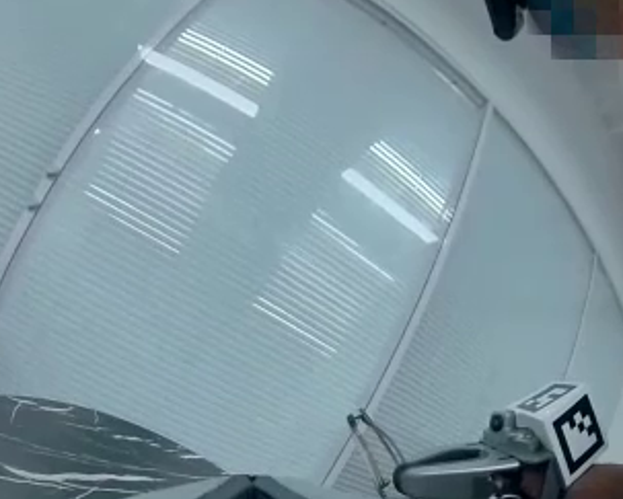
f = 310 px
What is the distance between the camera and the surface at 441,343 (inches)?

39.9 in

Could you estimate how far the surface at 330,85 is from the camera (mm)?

1014 mm

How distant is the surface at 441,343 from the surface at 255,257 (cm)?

68.7 cm

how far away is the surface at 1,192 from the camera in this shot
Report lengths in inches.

22.7 in

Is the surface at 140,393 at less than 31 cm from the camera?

No

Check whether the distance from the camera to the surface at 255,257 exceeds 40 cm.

Yes

